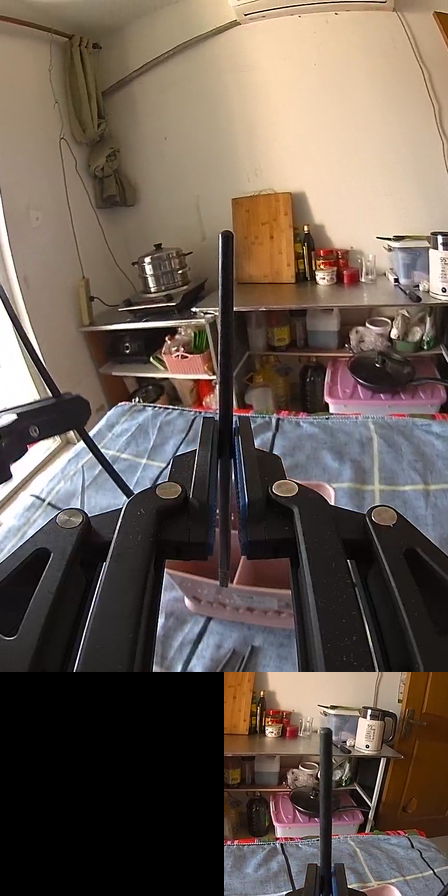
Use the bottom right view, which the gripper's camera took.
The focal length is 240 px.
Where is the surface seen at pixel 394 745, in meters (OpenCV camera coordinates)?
(0.351, -0.236, 1.421)

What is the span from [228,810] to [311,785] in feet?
1.842

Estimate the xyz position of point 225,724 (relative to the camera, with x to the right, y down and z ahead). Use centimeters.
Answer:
(-65.8, -37.2, 132.1)

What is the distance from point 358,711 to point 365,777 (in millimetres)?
450

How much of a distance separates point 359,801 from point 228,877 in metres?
1.228

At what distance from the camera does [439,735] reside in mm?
1474

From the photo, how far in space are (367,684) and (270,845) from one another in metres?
1.374

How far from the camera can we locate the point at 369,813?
146.3cm

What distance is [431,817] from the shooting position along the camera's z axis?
1.792 m

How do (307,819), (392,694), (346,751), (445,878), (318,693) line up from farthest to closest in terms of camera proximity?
1. (392,694)
2. (318,693)
3. (307,819)
4. (346,751)
5. (445,878)

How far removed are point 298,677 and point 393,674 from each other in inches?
26.73

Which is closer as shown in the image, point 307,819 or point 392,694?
point 307,819

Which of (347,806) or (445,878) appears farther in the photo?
(347,806)

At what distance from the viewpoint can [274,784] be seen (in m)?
1.500

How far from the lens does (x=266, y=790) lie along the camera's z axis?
4.868ft

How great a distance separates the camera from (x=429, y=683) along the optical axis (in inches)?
50.91

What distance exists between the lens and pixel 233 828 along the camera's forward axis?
1.451 m

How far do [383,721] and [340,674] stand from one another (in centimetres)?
51.5

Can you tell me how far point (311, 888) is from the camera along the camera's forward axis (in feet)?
0.304

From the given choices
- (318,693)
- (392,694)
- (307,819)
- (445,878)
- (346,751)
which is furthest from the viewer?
(392,694)

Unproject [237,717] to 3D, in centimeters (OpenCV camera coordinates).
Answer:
(-58.1, -40.9, 132.7)

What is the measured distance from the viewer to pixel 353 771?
1666mm

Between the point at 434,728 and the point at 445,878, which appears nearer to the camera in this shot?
the point at 445,878
